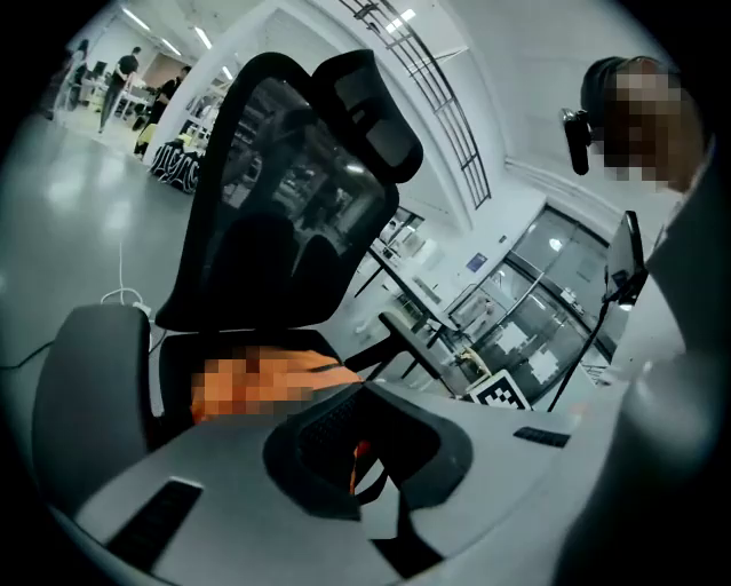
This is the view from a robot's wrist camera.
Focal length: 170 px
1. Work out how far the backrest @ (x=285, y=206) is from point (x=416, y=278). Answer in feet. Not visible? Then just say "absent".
~14.0 ft
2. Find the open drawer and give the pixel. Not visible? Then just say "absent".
absent
